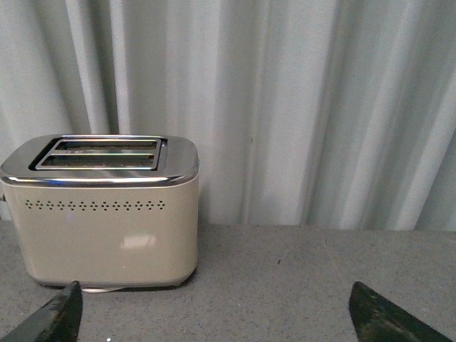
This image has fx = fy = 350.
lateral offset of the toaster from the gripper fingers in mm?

Left by 101 mm

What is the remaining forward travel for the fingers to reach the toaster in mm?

288 mm

